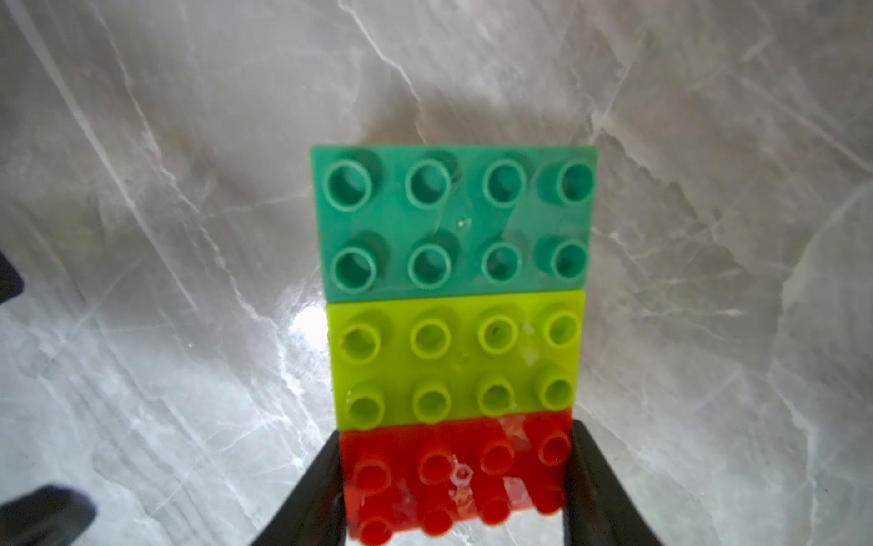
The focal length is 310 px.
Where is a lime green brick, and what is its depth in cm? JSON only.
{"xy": [434, 359], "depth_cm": 7.4}
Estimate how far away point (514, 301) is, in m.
0.072
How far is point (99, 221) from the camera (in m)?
0.103
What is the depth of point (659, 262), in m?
0.114
